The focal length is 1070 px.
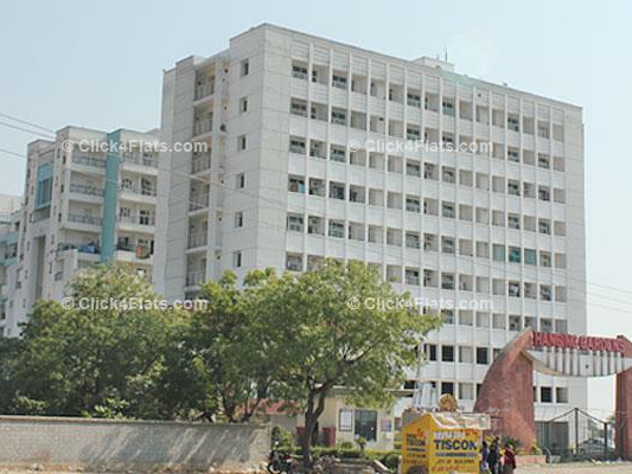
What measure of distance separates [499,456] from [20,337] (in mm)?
31376

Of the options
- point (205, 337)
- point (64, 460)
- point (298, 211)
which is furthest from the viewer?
point (298, 211)

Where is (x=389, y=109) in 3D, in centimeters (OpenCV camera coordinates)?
(547, -949, 7947)

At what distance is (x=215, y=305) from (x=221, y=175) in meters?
30.1

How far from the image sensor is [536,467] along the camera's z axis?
176ft

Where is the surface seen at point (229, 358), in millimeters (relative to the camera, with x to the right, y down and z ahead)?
(-3481, 4887, 42773)

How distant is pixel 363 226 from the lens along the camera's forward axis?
251 ft

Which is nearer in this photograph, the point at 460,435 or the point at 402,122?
the point at 460,435

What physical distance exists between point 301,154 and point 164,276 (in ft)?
45.5

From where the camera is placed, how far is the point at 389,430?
2436 inches

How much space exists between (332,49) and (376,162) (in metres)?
8.88

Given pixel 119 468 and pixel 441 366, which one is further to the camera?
pixel 441 366

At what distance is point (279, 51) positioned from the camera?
242 ft

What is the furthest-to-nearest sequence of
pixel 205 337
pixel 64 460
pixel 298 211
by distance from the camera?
pixel 298 211 → pixel 205 337 → pixel 64 460

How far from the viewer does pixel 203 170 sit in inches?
3030

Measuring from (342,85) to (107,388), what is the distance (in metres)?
37.0

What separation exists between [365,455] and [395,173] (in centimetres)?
3206

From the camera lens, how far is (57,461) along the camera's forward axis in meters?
37.9

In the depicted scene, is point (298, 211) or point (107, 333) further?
point (298, 211)

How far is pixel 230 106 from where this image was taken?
75252 millimetres

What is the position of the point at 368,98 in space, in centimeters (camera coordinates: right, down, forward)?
(382, -1012, 7818)

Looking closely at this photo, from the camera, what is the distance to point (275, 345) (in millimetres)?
42005

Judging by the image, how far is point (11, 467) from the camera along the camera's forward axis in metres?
36.4
